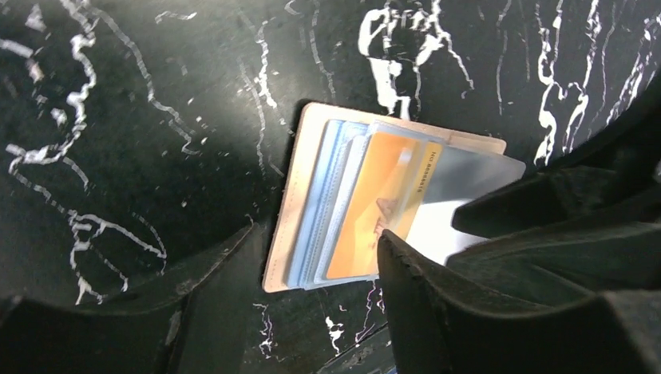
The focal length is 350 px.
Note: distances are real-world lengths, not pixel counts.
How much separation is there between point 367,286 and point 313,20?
168 millimetres

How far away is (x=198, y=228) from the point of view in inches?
6.11

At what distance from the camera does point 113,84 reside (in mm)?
118

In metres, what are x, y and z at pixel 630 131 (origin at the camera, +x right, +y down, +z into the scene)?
(0.132, -0.025, 0.154)

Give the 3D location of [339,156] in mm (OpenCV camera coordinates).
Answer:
(4, -15, 171)

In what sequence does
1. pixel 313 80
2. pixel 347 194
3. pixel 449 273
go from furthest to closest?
pixel 347 194 > pixel 313 80 > pixel 449 273

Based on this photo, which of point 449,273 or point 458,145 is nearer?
point 449,273

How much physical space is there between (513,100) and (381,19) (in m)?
0.128

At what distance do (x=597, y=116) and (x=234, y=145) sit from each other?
0.323 meters

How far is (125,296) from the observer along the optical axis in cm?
7.4

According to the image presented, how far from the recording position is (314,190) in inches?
6.82

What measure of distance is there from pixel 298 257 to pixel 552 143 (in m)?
0.235

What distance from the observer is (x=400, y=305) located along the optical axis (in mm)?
96

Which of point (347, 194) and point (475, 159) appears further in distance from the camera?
point (475, 159)

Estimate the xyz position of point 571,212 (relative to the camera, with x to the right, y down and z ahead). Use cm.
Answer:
(12.0, 1.3, 17.3)

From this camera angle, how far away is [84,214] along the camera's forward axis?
12.9 centimetres

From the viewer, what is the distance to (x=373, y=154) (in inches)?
6.98

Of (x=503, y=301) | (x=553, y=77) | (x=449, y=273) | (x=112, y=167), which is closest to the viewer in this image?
(x=503, y=301)

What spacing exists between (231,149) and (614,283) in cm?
16.3

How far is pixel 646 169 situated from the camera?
0.156m

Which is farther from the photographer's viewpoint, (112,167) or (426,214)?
(426,214)

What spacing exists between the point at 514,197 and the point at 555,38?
130 mm

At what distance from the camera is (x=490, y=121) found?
9.21 inches
